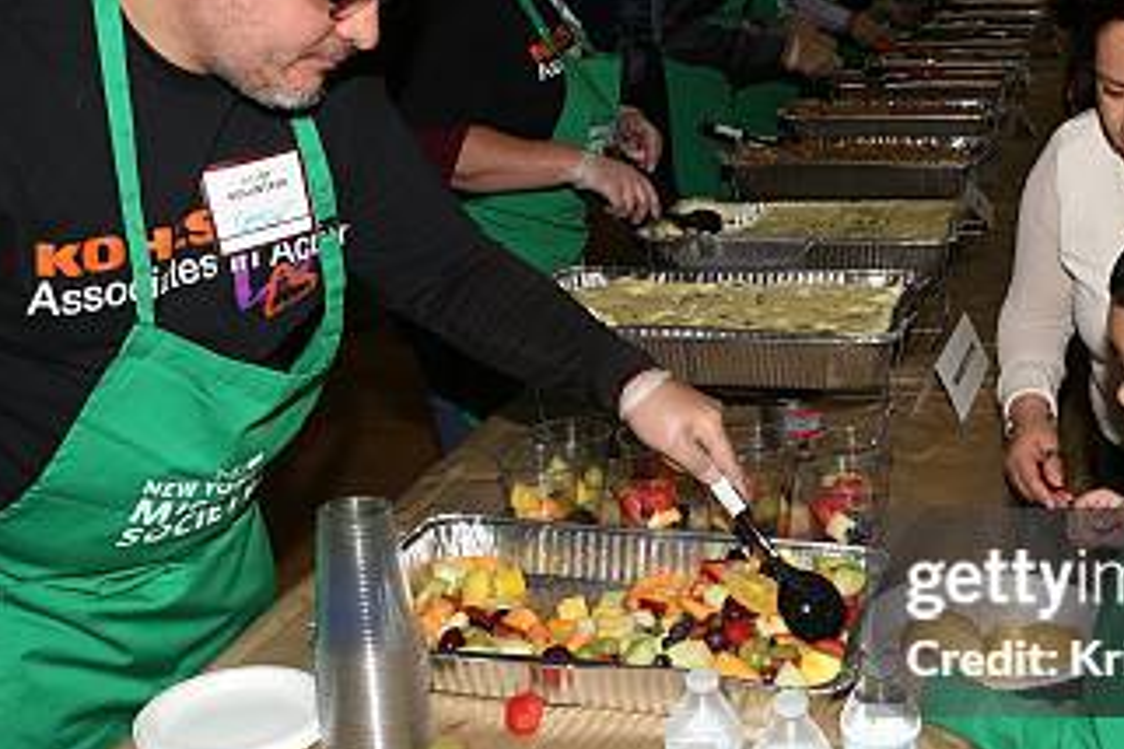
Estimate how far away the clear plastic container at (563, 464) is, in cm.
200.6
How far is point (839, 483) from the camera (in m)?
1.96
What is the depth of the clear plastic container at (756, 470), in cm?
191.9
